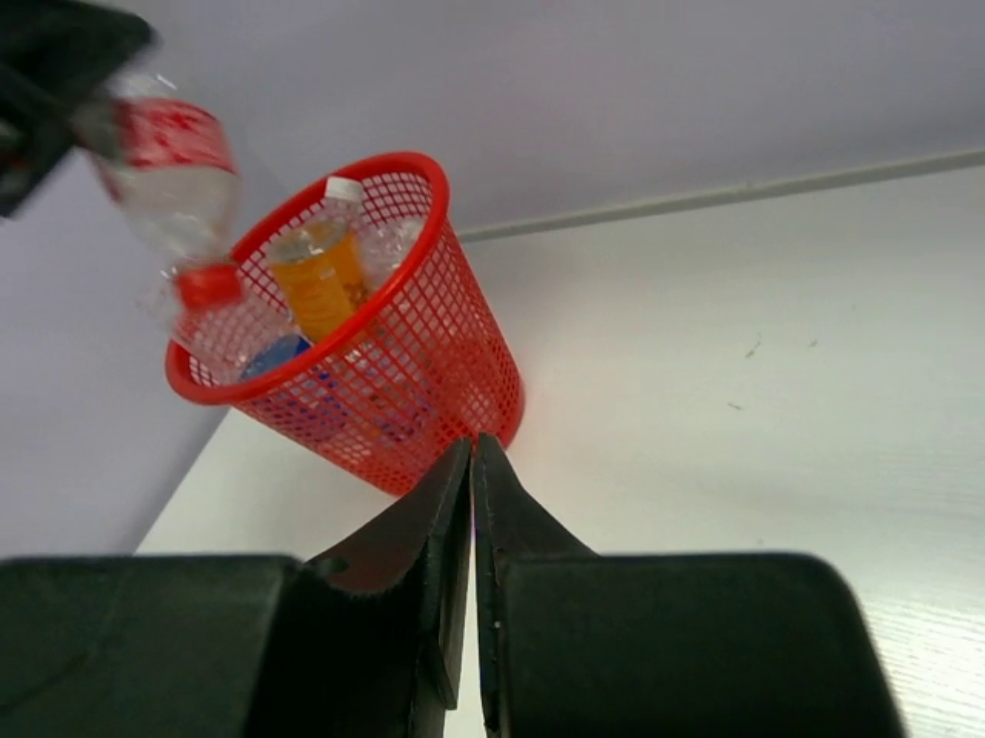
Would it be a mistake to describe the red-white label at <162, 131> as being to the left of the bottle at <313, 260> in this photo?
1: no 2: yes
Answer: 1: no
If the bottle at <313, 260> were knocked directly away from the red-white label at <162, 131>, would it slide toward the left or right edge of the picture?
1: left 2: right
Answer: 2: right
